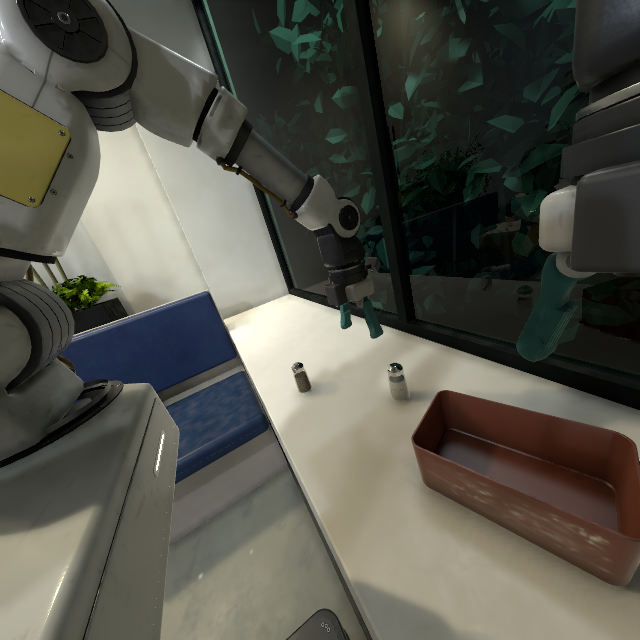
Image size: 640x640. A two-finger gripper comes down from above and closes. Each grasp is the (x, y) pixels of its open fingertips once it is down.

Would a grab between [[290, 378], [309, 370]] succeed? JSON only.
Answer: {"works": true}

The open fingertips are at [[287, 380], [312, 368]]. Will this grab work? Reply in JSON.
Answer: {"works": true}

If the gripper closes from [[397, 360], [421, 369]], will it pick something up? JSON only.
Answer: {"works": false, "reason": "misses"}

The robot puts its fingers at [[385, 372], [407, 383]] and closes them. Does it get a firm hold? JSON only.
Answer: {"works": true}

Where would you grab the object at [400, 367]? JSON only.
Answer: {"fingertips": [[384, 372], [409, 382]]}

